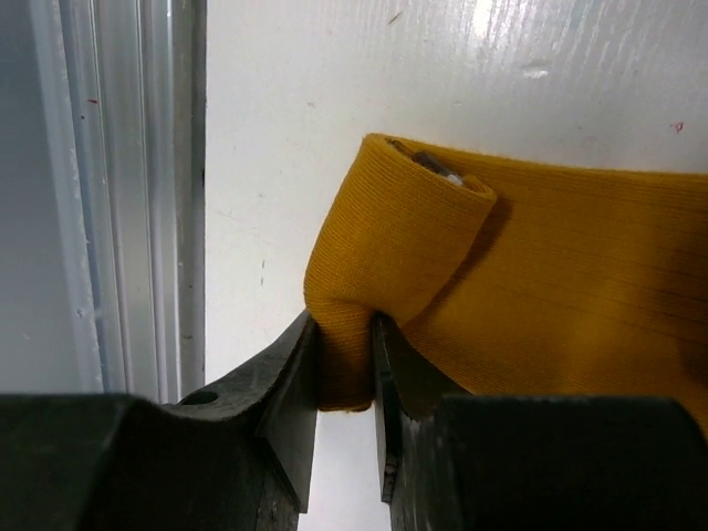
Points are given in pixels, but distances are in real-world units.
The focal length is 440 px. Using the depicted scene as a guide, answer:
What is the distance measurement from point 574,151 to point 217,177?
5.28 inches

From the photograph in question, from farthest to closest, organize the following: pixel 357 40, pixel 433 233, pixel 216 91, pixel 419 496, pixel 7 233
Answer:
pixel 7 233, pixel 216 91, pixel 357 40, pixel 433 233, pixel 419 496

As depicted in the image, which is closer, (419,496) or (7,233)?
(419,496)

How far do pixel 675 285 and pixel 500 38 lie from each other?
7.9 cm

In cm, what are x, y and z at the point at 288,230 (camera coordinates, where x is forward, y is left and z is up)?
(17.2, 2.9, 1.3)

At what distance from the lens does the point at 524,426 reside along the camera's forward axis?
32 millimetres

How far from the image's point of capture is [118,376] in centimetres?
26.2

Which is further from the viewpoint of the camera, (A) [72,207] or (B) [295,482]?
(A) [72,207]

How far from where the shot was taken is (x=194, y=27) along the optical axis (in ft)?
0.54

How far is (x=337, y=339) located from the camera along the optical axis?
0.13 m

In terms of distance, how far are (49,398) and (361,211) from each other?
90 millimetres

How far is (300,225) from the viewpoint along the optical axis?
16.8cm

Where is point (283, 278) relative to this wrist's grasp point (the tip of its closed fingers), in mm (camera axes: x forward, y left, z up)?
(31, 27, 12)

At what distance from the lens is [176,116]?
0.590ft

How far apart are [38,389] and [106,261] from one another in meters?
0.17

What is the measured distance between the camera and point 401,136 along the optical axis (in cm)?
13.9

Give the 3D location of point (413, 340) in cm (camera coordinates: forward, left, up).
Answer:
(14.3, -1.6, -2.5)

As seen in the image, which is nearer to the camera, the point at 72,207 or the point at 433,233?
the point at 433,233

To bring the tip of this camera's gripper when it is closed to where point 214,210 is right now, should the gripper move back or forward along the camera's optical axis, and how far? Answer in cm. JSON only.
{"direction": "forward", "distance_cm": 3.8}

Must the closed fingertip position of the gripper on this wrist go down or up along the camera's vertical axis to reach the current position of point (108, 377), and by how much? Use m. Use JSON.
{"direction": "down", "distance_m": 0.053}

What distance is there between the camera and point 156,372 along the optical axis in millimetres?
243

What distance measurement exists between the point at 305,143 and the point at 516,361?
101 mm

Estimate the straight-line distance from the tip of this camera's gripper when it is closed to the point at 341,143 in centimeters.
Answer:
6.0

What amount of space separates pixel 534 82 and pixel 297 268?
4.18 inches

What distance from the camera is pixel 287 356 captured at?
0.322 feet

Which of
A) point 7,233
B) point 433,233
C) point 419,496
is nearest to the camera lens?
point 419,496

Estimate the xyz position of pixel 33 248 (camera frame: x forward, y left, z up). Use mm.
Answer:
(264, 202, 9)
